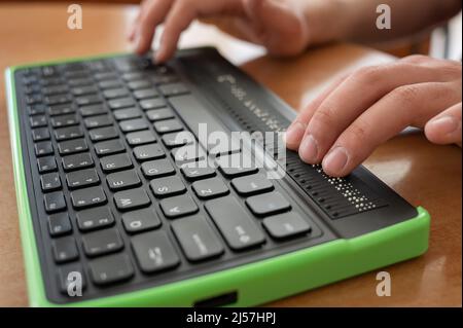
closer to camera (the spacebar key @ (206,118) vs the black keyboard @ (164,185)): The black keyboard.
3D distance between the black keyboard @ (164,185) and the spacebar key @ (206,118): 7.4 cm.
